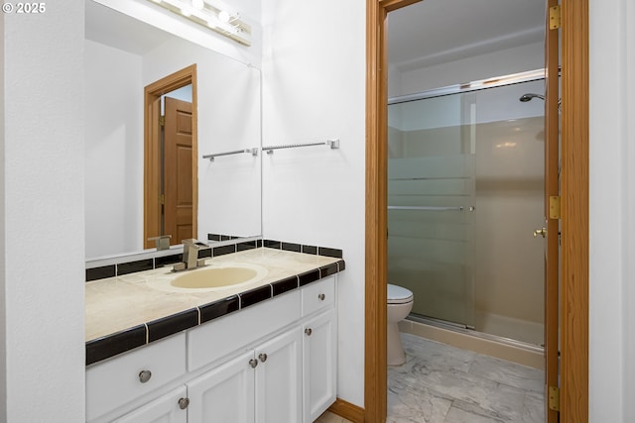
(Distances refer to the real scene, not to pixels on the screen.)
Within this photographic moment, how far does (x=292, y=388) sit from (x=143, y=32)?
5.82ft

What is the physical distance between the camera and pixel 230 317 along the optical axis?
1088mm

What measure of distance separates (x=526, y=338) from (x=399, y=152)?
6.51ft

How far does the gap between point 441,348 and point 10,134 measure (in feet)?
8.90

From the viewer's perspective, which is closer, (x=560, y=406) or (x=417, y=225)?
(x=560, y=406)

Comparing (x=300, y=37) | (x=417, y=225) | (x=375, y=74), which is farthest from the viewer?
(x=417, y=225)

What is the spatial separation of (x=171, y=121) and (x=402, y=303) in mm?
1848

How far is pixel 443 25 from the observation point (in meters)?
2.54

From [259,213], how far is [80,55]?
1390 mm

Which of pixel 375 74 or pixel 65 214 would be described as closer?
pixel 65 214

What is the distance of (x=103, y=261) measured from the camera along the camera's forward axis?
1.33 meters

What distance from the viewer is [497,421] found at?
5.35 ft

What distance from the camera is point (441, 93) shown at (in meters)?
2.69

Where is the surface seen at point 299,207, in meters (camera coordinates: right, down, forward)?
(-0.11, -0.02, 1.84)

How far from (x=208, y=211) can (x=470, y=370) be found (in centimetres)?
203

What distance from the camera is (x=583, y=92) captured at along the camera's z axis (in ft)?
3.55

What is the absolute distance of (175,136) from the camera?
66.1 inches

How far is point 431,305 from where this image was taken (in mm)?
2822

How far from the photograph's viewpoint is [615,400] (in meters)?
1.07

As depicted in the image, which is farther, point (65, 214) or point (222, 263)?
point (222, 263)

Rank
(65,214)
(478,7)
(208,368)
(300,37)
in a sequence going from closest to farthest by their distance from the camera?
1. (65,214)
2. (208,368)
3. (300,37)
4. (478,7)

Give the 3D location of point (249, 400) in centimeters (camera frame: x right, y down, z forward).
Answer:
(-25, 71, 115)

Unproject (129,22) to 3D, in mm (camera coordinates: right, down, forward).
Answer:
(-853, -860, 1400)
